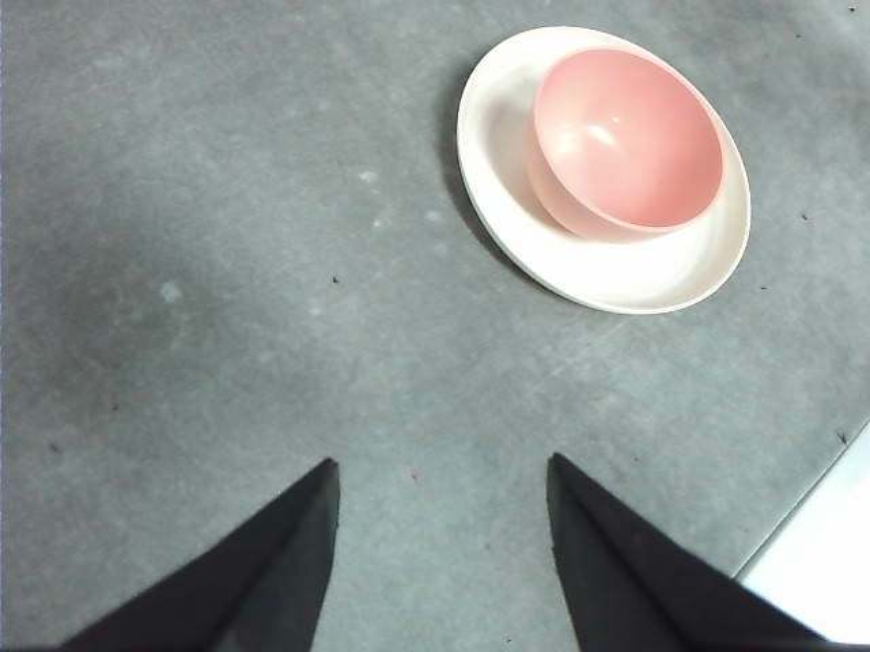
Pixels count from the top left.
For alignment with the plate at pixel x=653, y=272, what lateral step should the arm take? Report lengths in centimeters. Format: JSON Count right as positive.
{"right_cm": 13.2}
For alignment with the bowl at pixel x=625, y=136, what lateral step should the arm take? Report lengths in centimeters. Format: JSON Use signs: + is right.
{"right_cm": 11.8}
how far ahead along the gripper direction is the bowl
Report lengths in centimeters. Format: JSON
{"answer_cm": 32.0}
Gripper vs the bowl in the camera picture: move up or move down to point straight at it? Format: JSON
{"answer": "up"}
Advance the TCP 15 cm along its approach direction: would it remain short of the plate? Format: JSON
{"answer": true}
